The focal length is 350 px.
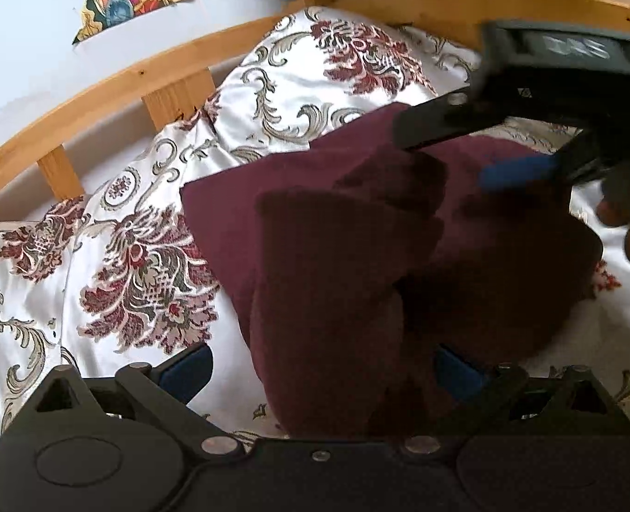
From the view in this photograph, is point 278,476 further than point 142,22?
No

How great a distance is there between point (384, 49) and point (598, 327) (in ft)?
1.301

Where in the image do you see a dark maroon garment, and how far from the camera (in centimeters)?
(331,266), 14.1 centimeters

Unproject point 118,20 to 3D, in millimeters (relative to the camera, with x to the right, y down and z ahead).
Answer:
(-330, -393, 408)

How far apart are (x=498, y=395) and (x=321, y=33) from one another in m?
0.487

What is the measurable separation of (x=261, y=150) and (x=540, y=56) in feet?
1.054

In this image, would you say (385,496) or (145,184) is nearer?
(385,496)

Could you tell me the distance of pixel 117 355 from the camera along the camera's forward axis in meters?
0.244

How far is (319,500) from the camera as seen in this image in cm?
4.5

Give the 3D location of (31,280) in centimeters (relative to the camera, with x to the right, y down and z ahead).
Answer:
(-36.5, 3.0, 33.4)

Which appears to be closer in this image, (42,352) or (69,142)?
(42,352)

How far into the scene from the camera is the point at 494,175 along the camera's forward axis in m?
0.206

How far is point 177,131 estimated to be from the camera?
1.465 feet

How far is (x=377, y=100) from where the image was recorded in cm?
36.4

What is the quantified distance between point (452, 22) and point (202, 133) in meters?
0.388

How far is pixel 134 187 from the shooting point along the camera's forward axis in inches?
15.76

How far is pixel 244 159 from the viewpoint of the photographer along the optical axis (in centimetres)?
36.3

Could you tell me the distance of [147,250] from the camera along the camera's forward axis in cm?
30.3
